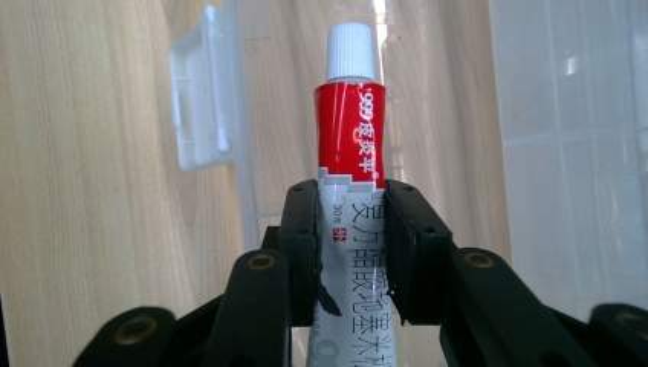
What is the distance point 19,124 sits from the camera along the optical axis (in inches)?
8.51

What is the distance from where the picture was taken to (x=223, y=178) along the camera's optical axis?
23.5 cm

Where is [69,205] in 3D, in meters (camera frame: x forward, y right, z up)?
(0.220, -0.169, -0.015)

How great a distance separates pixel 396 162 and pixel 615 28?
0.223 m

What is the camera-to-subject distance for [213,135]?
14.0 centimetres

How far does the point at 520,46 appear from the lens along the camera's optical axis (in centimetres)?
26.6

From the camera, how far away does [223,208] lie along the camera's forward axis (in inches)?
9.25

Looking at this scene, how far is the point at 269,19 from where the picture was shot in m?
0.241

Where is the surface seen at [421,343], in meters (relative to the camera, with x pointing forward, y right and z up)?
(0.255, 0.075, -0.123)

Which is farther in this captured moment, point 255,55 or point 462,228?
point 462,228

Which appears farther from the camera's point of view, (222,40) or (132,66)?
(132,66)

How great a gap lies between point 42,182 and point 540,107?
371 millimetres

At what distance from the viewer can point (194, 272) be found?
23.2cm

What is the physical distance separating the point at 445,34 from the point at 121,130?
249mm

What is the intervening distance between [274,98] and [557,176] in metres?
0.235

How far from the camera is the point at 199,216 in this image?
232 mm

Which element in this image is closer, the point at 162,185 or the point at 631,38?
the point at 162,185
